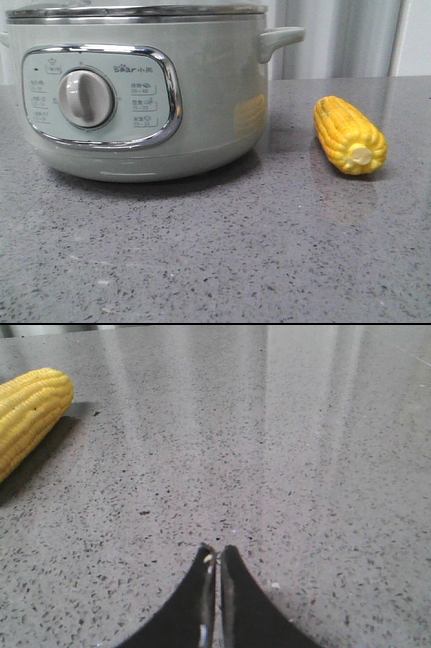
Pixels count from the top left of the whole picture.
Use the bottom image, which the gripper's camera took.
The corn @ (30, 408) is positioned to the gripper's left.
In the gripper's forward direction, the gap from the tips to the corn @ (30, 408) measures 15.0 centimeters.
